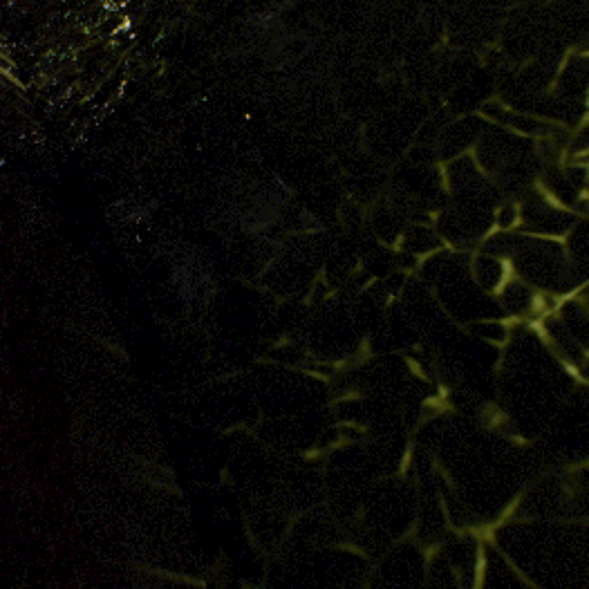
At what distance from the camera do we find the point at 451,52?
8027 mm

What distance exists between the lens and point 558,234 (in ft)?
21.4

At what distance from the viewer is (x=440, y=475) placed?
5.85 metres

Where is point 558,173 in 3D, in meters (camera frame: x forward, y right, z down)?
(6.78, 2.37, -1.15)

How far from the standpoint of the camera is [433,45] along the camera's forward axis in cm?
838

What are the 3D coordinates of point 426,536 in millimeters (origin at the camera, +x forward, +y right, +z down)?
(5631, 932, 1750)

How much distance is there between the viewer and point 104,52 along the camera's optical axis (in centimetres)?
1284

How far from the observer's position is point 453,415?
6.04 m

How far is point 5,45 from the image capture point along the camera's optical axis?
45.4 feet

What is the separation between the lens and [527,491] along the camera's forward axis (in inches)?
216

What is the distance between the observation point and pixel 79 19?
1432 centimetres
